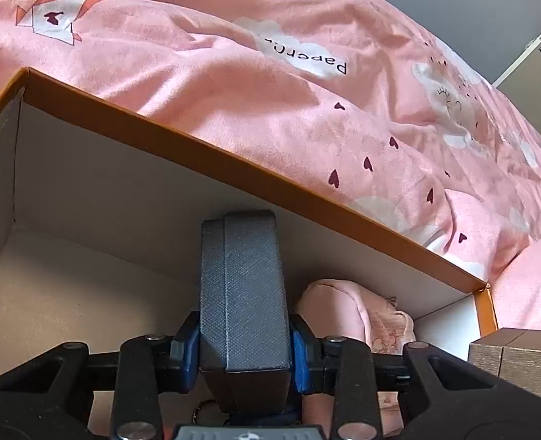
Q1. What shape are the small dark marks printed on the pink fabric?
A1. They are heart-shaped.

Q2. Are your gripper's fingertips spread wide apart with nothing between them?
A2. No, they're around a dark grey object.

Q3. If I'm looking through this camera, how far away is the dark grey textured box @ (x=243, y=290) in centimetres? Reply in plain English.
A3. The camera sees the dark grey textured box @ (x=243, y=290) at a depth of 13.9 cm.

Q4. Where along the depth axis is the spot at pixel (x=150, y=363), counting from the camera in centimetres? Reply in plain English.
A4. The spot at pixel (x=150, y=363) has a depth from the camera of 8.6 cm.

Q5. What's the distance from my viewpoint to the spot @ (x=246, y=168) in centimetres? Reply in plain English.
A5. The picture puts the spot @ (x=246, y=168) at a depth of 15.0 cm.

Q6. how far between the spot @ (x=246, y=168) and the dark grey textured box @ (x=243, y=290)
(in centimetres) Reply in plain English.
A6. The 3D distance between the spot @ (x=246, y=168) and the dark grey textured box @ (x=243, y=290) comes to 4.8 cm.

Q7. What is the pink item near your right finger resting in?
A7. It is inside an open drawer or box with a pale interior and an orange-brown rim.

